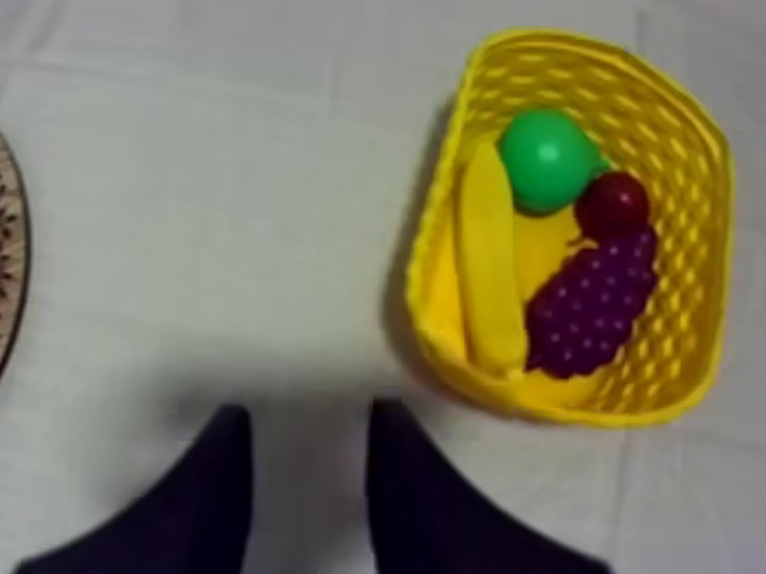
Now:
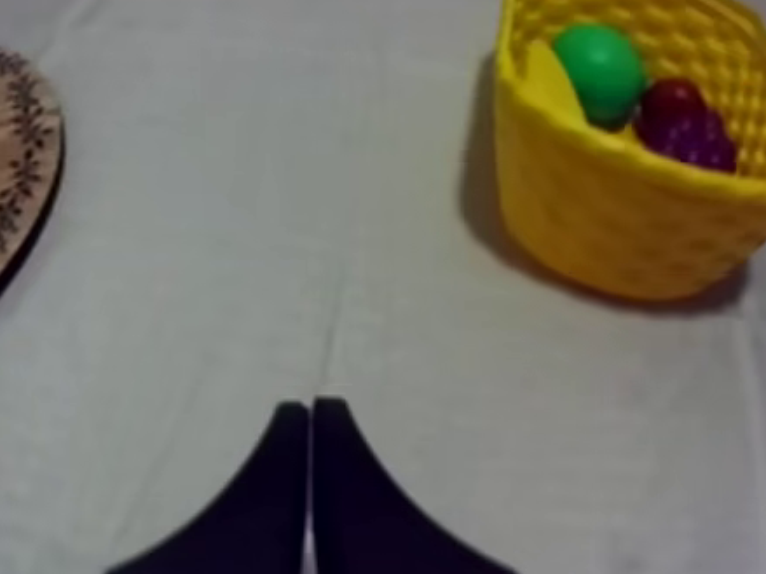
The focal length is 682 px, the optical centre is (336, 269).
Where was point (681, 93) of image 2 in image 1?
[625, 197]
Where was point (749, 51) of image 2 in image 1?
[707, 171]
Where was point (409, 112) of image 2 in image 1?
[351, 189]
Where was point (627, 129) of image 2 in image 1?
[562, 215]
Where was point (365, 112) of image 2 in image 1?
[308, 189]
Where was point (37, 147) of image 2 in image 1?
[5, 237]
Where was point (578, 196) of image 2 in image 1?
[464, 382]
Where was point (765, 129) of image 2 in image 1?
[689, 273]
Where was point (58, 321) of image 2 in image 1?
[43, 419]
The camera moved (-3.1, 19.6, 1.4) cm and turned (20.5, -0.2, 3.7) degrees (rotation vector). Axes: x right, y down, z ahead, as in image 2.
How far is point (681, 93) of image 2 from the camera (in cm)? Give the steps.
Match in image 1: (625, 197)
Lens distortion: too large to triangulate
Depth by eye ≈ 37.5 cm
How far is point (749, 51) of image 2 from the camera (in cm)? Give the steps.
Match in image 1: (707, 171)
Lens distortion: too large to triangulate
Depth by eye ≈ 35.7 cm
